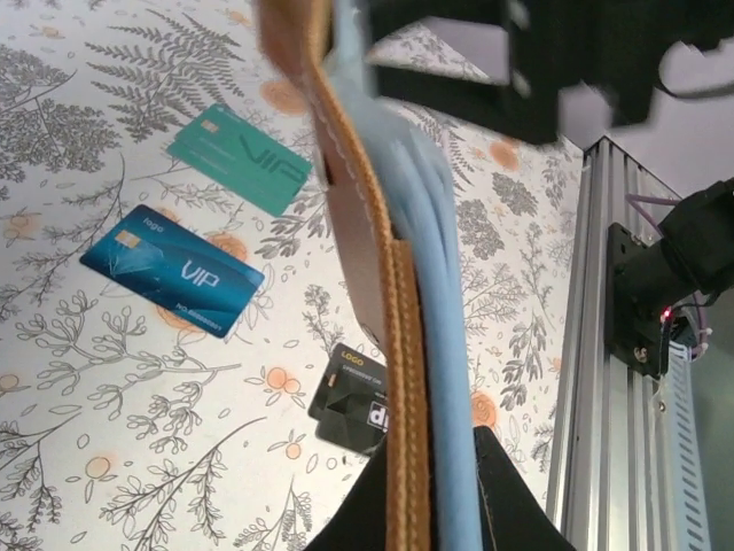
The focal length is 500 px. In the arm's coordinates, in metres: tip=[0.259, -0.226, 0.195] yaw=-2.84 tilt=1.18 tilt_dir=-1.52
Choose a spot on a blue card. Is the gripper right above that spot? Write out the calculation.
Blue card: pixel (171, 270)
Going straight down, the gripper lands: below the picture
Offset right in the picture ≈ -0.070 m
Offset up in the picture ≈ 0.148 m
Picture right, in the arm's axes = (cos(yaw), sin(yaw)) = (cos(-2.84), sin(-2.84)) = (-0.955, -0.297)
Picture up, in the arm's axes = (-sin(yaw), cos(yaw)) = (0.297, -0.955)
Move = offset right · picture right + offset up · picture up = -0.070 · (-0.955, -0.297) + 0.148 · (0.297, -0.955) = (0.111, -0.121) m
Target = tip + move = (0.259, -0.226) + (0.111, -0.121) = (0.370, -0.347) m
Length of the move = √(0.111² + (-0.121)²) = 0.164 m
Lined up (within 0.02 m)? 0.164 ≥ 0.02, so no
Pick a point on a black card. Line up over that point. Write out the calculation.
Black card: pixel (351, 396)
Going straight down, the gripper lands: below the picture
Offset right in the picture ≈ 0.049 m
Offset up in the picture ≈ 0.099 m
Picture right, in the arm's axes = (cos(yaw), sin(yaw)) = (cos(-2.84), sin(-2.84)) = (-0.955, -0.297)
Picture up, in the arm's axes = (-sin(yaw), cos(yaw)) = (0.297, -0.955)
Move = offset right · picture right + offset up · picture up = 0.049 · (-0.955, -0.297) + 0.099 · (0.297, -0.955) = (-0.017, -0.109) m
Target = tip + move = (0.259, -0.226) + (-0.017, -0.109) = (0.242, -0.335) m
Length of the move = √((-0.017)² + (-0.109)²) = 0.110 m
Lined up already (within 0.02 m)? 0.110 ≥ 0.02, so no
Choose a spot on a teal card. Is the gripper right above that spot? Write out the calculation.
Teal card: pixel (240, 156)
Going straight down, the gripper lands: below the picture
Offset right in the picture ≈ -0.058 m
Offset up in the picture ≈ 0.257 m
Picture right, in the arm's axes = (cos(yaw), sin(yaw)) = (cos(-2.84), sin(-2.84)) = (-0.955, -0.297)
Picture up, in the arm's axes = (-sin(yaw), cos(yaw)) = (0.297, -0.955)
Move = offset right · picture right + offset up · picture up = -0.058 · (-0.955, -0.297) + 0.257 · (0.297, -0.955) = (0.132, -0.228) m
Target = tip + move = (0.259, -0.226) + (0.132, -0.228) = (0.391, -0.454) m
Length of the move = √(0.132² + (-0.228)²) = 0.263 m
Lined up (within 0.02 m)? 0.263 ≥ 0.02, so no
